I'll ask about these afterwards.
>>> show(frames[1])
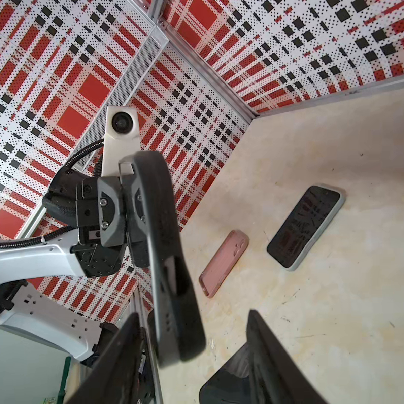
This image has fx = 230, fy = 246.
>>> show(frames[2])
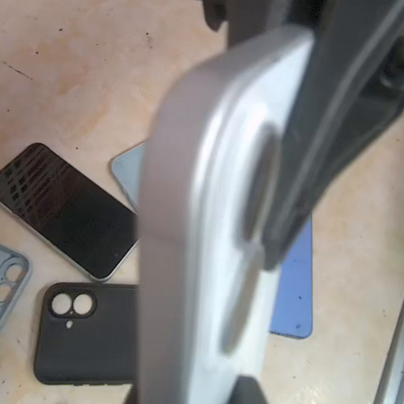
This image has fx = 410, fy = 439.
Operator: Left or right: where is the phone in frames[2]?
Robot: Left
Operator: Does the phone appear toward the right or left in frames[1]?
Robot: Right
